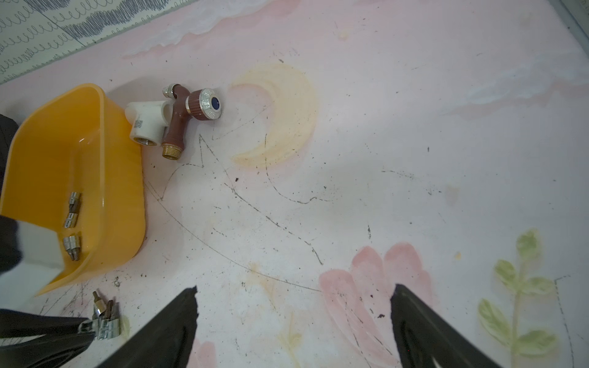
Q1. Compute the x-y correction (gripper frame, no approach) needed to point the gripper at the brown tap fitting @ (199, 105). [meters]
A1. Move the gripper 0.121 meters left and 0.049 meters up.

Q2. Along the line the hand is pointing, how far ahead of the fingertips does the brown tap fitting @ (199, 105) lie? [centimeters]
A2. 21.4 centimeters more.

